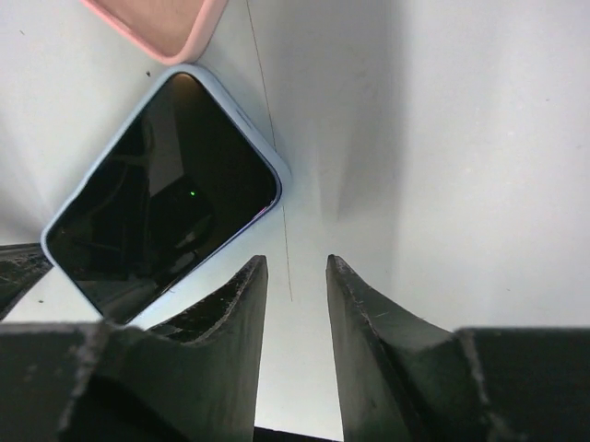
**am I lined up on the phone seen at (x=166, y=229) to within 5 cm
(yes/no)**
no

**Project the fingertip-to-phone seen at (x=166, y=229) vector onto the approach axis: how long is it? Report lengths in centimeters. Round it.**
3

